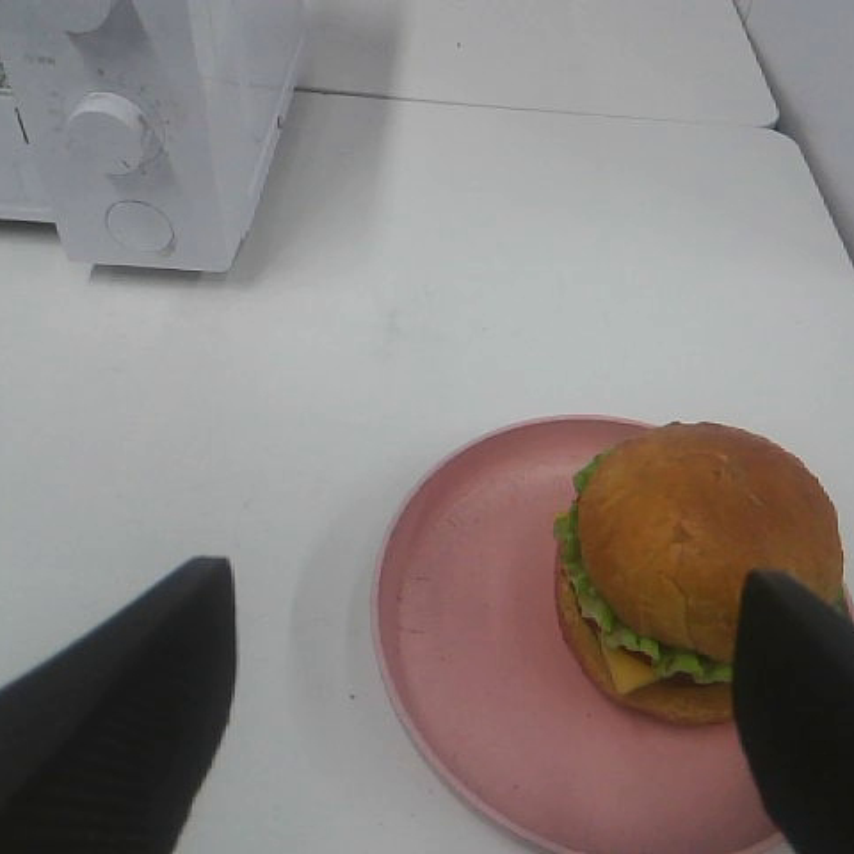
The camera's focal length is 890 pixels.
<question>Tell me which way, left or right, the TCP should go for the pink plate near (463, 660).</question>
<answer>Left.</answer>
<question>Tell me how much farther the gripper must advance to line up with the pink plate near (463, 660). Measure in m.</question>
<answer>0.199 m.</answer>
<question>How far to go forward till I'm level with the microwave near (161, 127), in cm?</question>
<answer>37.2 cm.</answer>
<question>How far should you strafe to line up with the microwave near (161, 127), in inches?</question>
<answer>Left by 6.5 in.</answer>
